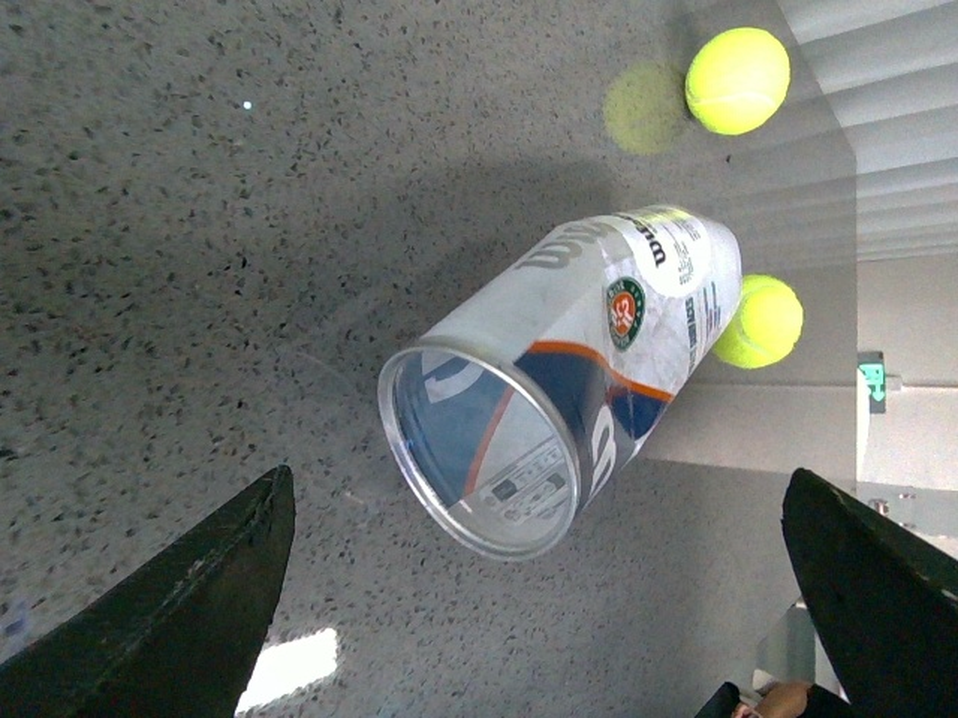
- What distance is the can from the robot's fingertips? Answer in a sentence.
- The distance from the fingertips to the can is 6.6cm.
